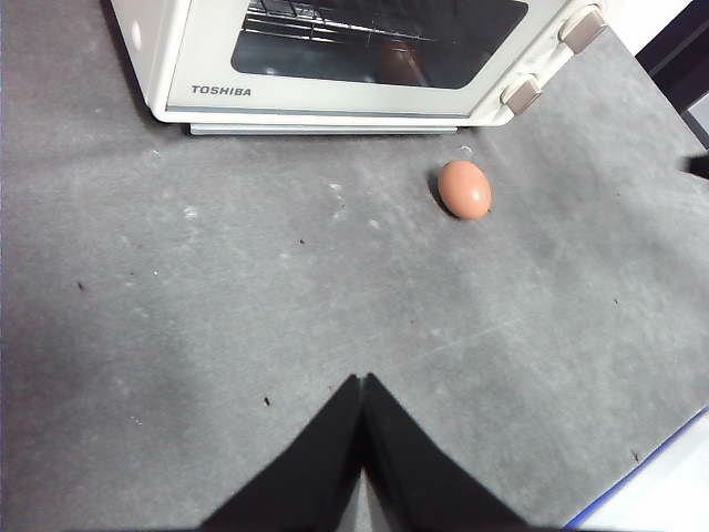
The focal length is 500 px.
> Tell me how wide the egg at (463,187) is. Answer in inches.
approximately 2.2 inches
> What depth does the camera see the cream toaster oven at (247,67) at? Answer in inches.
approximately 12.9 inches
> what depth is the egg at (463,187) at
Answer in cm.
approximately 45.2 centimetres
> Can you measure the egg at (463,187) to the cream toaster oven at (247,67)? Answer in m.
approximately 0.215 metres
